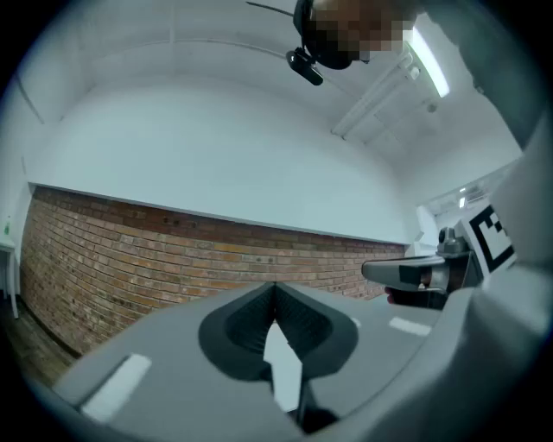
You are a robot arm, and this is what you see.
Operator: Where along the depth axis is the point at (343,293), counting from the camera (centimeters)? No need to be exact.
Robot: Around 102cm.
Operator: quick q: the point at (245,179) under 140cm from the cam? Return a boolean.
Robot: True
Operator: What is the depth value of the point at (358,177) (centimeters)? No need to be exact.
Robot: 133cm from the camera.
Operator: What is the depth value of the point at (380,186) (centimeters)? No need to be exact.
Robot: It's 155cm away.
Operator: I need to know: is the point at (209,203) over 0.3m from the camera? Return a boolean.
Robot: True
